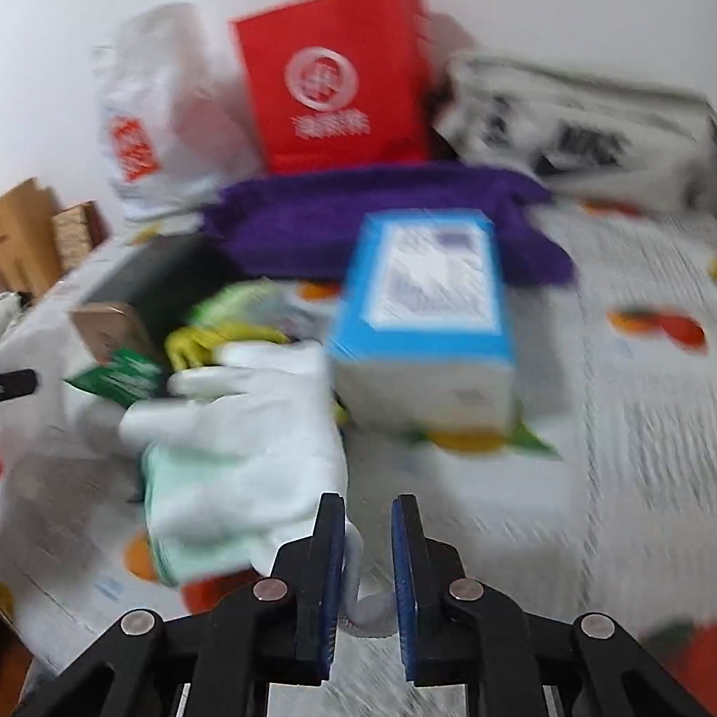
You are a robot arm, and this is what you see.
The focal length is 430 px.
Query: Tell me the width of the blue tissue box in the real world. Give it in m. Number only.
Result: 0.087
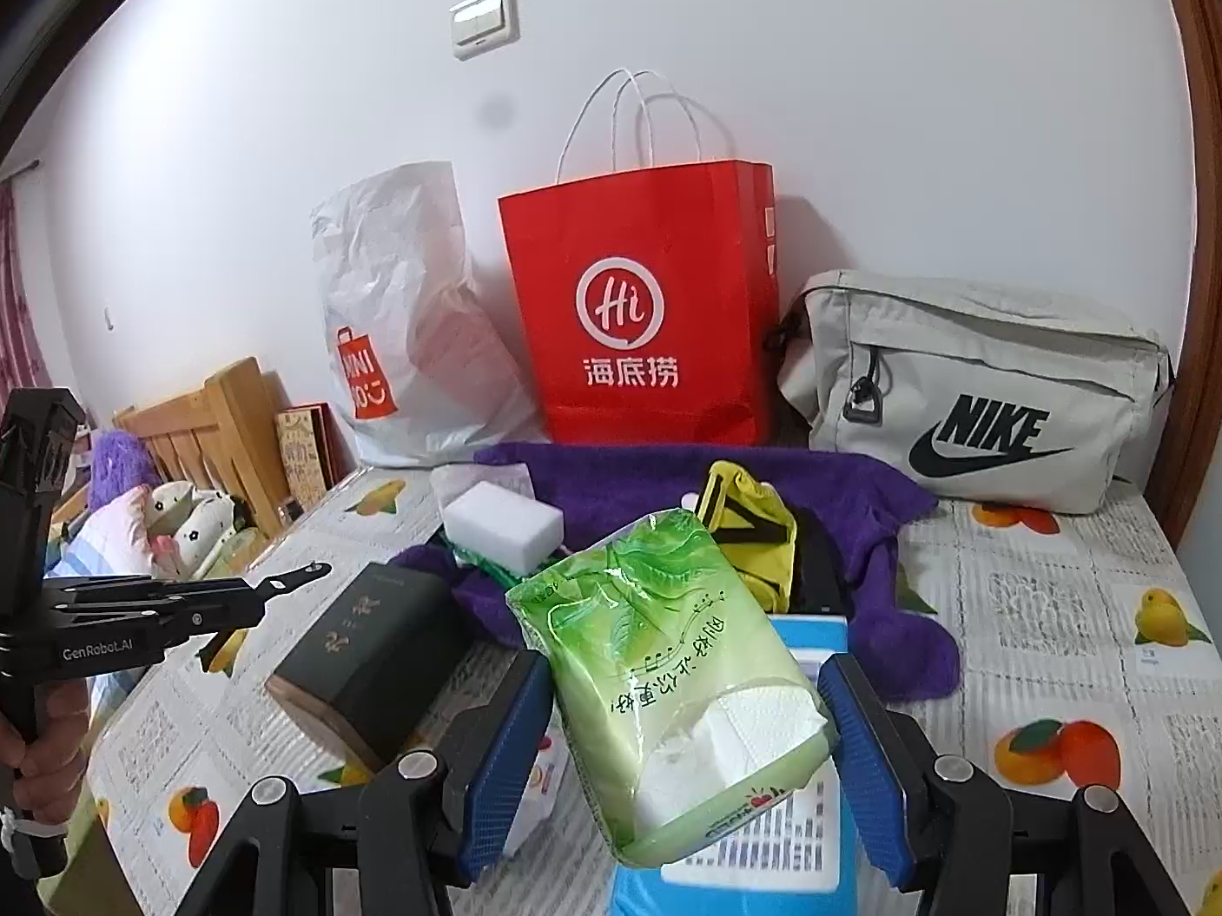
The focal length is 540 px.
Query: Tell me the width of the green plastic-wrapped tissue pack in the real world. Give it in m. Number only.
Result: 0.049
